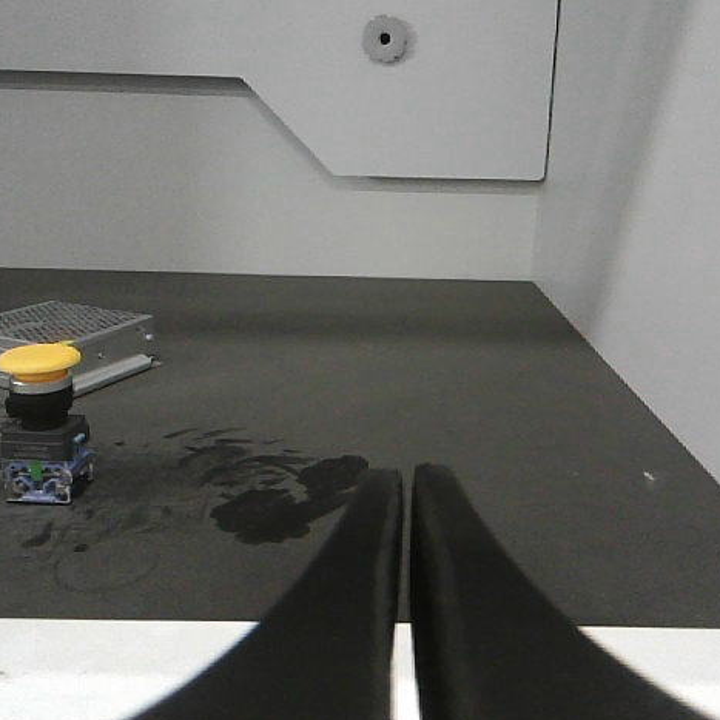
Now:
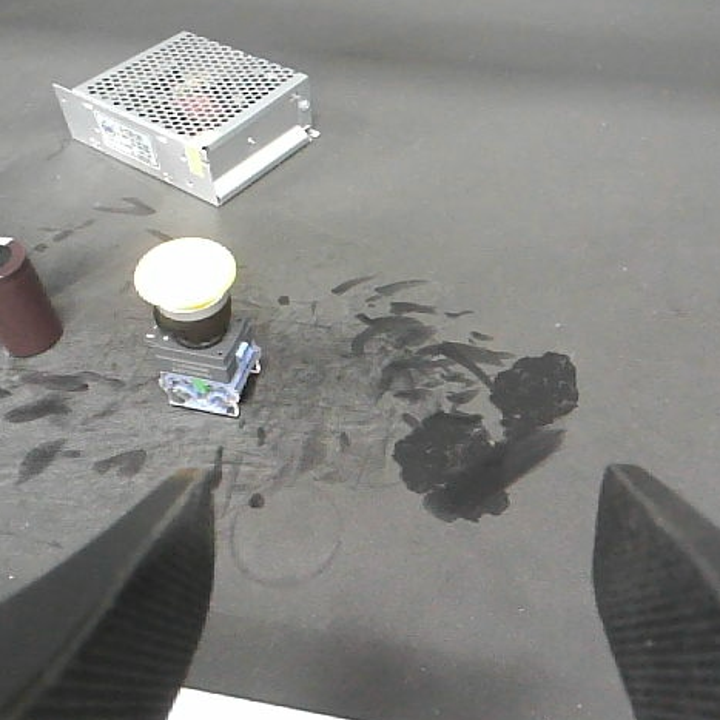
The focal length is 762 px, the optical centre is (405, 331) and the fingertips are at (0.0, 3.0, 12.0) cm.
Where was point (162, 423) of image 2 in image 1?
out of view
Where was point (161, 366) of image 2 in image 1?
[2, 458]
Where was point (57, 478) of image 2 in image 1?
out of view
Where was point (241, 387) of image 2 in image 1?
[75, 474]
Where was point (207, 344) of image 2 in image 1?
[48, 427]
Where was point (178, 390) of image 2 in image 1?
[16, 483]
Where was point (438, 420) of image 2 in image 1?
[251, 494]
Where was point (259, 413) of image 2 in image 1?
[90, 502]
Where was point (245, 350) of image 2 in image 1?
[82, 441]
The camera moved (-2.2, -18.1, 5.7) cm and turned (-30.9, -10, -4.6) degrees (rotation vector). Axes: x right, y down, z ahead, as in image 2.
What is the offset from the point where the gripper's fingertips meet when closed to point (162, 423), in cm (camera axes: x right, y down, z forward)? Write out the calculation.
Match in image 1: out of view, so can't triangulate
Estimated depth ≈ 34.1 cm
Right of the camera = (x − centre x) × depth / focal length = (162 − 405) × 34.1 / 762 = -10.9 cm
Down from the camera = (y − centre y) × depth / focal length = (423 − 331) × 34.1 / 762 = 4.1 cm
From the fingertips = (right, down, depth) − fingertips = (-10.9, 4.1, 34.1) − (0.0, 3.0, 12.0) = (-10.9, 1.1, 22.1) cm
Between the fingers? no
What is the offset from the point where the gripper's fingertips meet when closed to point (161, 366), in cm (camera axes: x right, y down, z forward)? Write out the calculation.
Match in image 1: (2, 458)
Lens distortion: small
Without the rotation = (2, 458) rotated by (30.9, 10, 4.6) degrees = (149, 9)
Disparity in y = 9 − 366 = -357 px
Pixels from centre = 9 − 331 = -322 px
Depth = (focal length × move down − pixels from centre × move ahead) / disparity = (762 × (-18.1) − (-322) × 5.7) / (-357) = (-13792.2 − (-1835.4)) / (-357) = -11956.8 / (-357) = 33.5 cm
Right of the camera = (x − centre x) × depth / focal length = (161 − 405) × 33.5 / 762 = -10.7 cm
Down from the camera = (y − centre y) × depth / focal length = (366 − 331) × 33.5 / 762 = 1.5 cm
From the fingertips = (right, down, depth) − fingertips = (-10.7, 1.5, 33.5) − (0.0, 3.0, 12.0) = (-10.7, -1.5, 21.5) cm
Between the fingers? no
